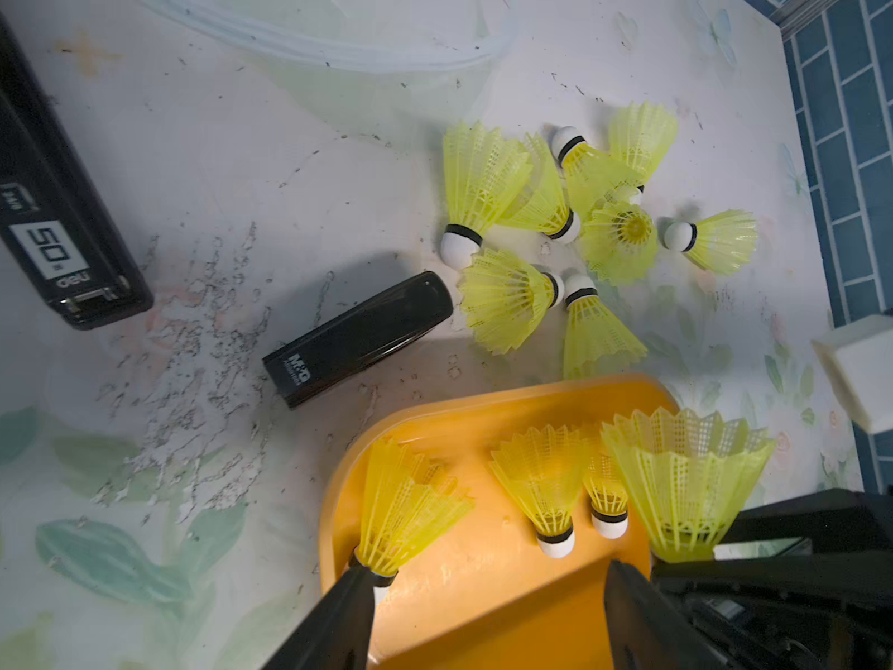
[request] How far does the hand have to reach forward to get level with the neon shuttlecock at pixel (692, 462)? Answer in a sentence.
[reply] Depth-wise, along the approach, the neon shuttlecock at pixel (692, 462) lies in front of the fingers by 0.063m.
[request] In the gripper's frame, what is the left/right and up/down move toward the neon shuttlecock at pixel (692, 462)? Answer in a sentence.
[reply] In the tool frame, pointing the fingers straight at the neon shuttlecock at pixel (692, 462) calls for a shift of 0.088m to the right and 0.022m down.
